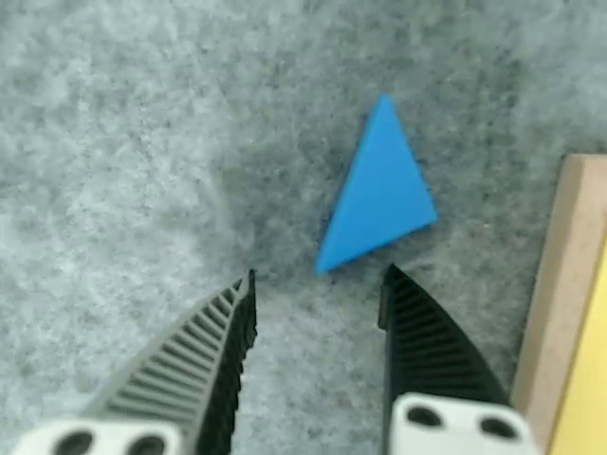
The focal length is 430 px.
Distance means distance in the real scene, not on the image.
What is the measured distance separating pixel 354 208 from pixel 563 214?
56 millimetres

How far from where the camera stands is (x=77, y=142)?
4.30 inches

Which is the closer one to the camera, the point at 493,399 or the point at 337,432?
the point at 493,399

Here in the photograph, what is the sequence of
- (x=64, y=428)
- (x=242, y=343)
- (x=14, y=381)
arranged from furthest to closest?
(x=14, y=381), (x=242, y=343), (x=64, y=428)

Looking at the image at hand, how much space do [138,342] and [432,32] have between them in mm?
116

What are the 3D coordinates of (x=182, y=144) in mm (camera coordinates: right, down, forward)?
(-31, -22, 110)

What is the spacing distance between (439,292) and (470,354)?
3.9 cm

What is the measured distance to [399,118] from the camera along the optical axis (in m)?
0.11

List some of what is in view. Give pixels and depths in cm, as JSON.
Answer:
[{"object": "blue triangle", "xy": [379, 190], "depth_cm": 10.7}]

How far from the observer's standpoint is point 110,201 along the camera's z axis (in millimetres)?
114

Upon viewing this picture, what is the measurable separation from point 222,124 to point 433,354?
7.4 centimetres

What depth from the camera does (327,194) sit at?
115mm

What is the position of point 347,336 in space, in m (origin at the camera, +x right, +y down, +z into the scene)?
(0.014, 0.032, 0.128)

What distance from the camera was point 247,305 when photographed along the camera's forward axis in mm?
107

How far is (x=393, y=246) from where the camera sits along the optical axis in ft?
0.40

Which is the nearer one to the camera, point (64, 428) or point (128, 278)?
point (64, 428)

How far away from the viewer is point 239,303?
0.341ft

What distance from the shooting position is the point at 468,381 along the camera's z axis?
3.21 inches
